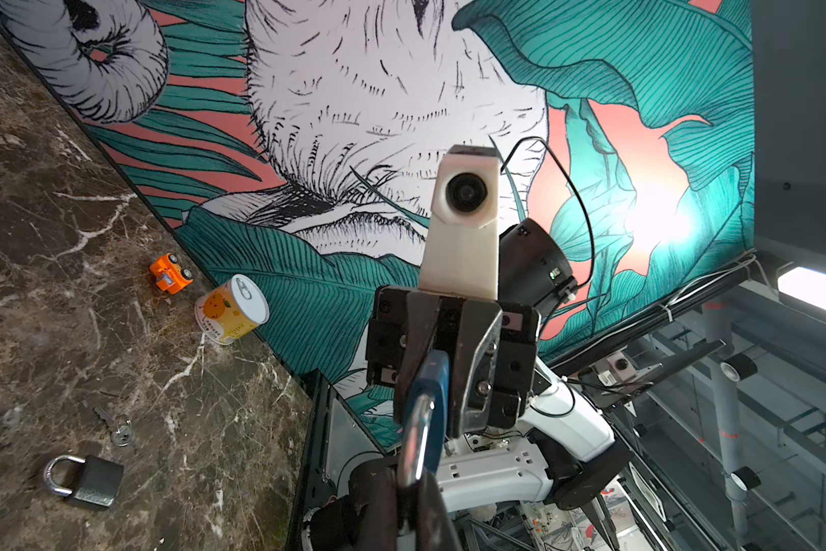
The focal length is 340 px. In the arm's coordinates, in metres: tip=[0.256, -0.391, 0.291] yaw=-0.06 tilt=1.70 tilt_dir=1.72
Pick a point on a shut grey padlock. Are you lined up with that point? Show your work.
Shut grey padlock: pixel (85, 481)
Spot straight below the gripper: below the picture
Gap right in the picture ≈ -0.031 m
Gap up in the picture ≈ 0.145 m
Picture right, in the arm's axes = (cos(yaw), sin(yaw)) = (cos(-0.06), sin(-0.06)) = (0.998, -0.060)
Picture up, in the arm's axes = (-sin(yaw), cos(yaw)) = (0.060, 0.998)
Move = gap right × picture right + gap up × picture up = -0.031 × (0.998, -0.060) + 0.145 × (0.060, 0.998) = (-0.022, 0.147) m
Target = tip + move = (0.256, -0.391) + (-0.022, 0.147) = (0.234, -0.244) m
Distance to move = √((-0.022)² + 0.147²) = 0.149 m
Lined up (within 0.02 m)? 0.149 ≥ 0.02, so no
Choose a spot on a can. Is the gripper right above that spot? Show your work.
Can: pixel (231, 309)
Spot straight below the gripper: below the picture
Gap right in the picture ≈ -0.082 m
Gap up in the picture ≈ 0.367 m
Picture right, in the arm's axes = (cos(yaw), sin(yaw)) = (cos(-0.06), sin(-0.06)) = (0.998, -0.060)
Picture up, in the arm's axes = (-sin(yaw), cos(yaw)) = (0.060, 0.998)
Move = gap right × picture right + gap up × picture up = -0.082 × (0.998, -0.060) + 0.367 × (0.060, 0.998) = (-0.060, 0.371) m
Target = tip + move = (0.256, -0.391) + (-0.060, 0.371) = (0.196, -0.020) m
Distance to move = √((-0.060)² + 0.371²) = 0.376 m
Lined up (within 0.02 m)? 0.376 ≥ 0.02, so no
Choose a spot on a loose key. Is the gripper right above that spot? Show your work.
Loose key: pixel (112, 423)
Spot straight below the gripper: below the picture
Gap right in the picture ≈ -0.054 m
Gap up in the picture ≈ 0.197 m
Picture right, in the arm's axes = (cos(yaw), sin(yaw)) = (cos(-0.06), sin(-0.06)) = (0.998, -0.060)
Picture up, in the arm's axes = (-sin(yaw), cos(yaw)) = (0.060, 0.998)
Move = gap right × picture right + gap up × picture up = -0.054 × (0.998, -0.060) + 0.197 × (0.060, 0.998) = (-0.042, 0.200) m
Target = tip + move = (0.256, -0.391) + (-0.042, 0.200) = (0.214, -0.191) m
Distance to move = √((-0.042)² + 0.200²) = 0.204 m
Lined up (within 0.02 m)? 0.204 ≥ 0.02, so no
